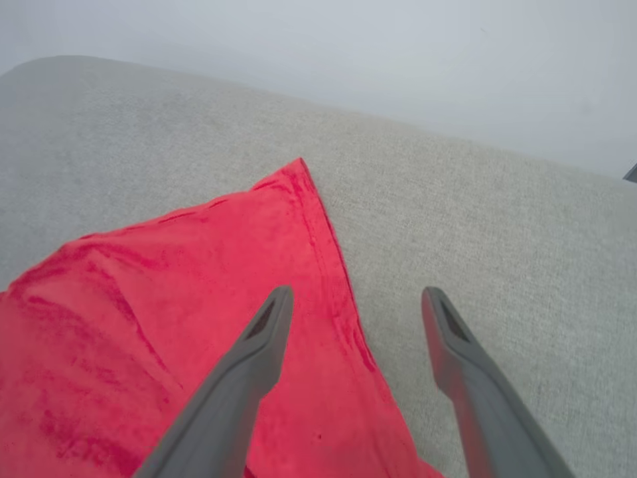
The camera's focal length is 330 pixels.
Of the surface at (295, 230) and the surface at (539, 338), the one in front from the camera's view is the surface at (539, 338).
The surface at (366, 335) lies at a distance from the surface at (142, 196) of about twenty-four centimetres.
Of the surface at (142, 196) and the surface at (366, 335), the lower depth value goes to the surface at (366, 335).
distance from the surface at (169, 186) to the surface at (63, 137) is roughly seventeen centimetres
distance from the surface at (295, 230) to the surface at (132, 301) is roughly thirteen centimetres
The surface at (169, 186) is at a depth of thirty-two centimetres.
